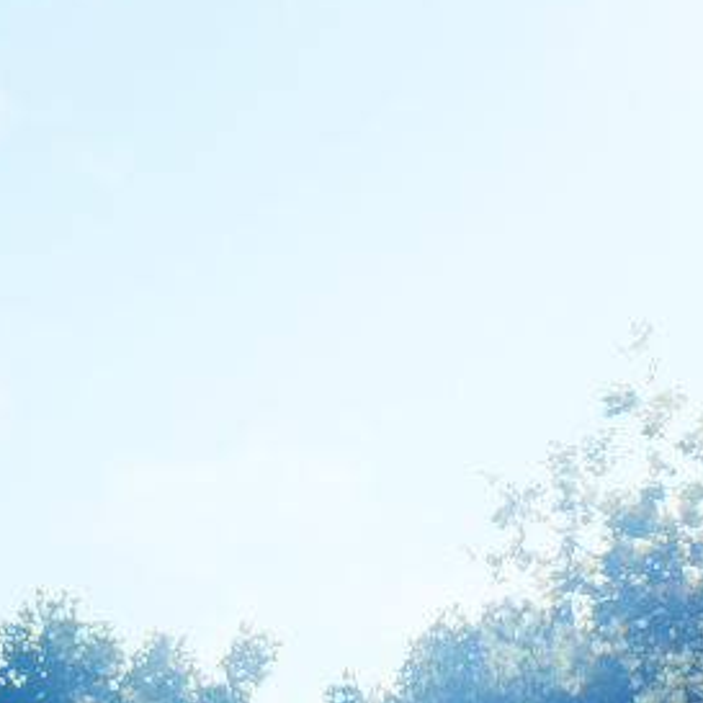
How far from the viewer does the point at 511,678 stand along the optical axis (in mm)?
74488

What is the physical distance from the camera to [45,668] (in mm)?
48403

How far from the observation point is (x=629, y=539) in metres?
32.6

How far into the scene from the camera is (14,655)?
4747cm

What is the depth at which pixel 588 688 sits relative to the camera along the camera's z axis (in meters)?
72.7

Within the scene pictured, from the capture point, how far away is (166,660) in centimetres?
5192

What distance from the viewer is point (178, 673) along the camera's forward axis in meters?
55.2
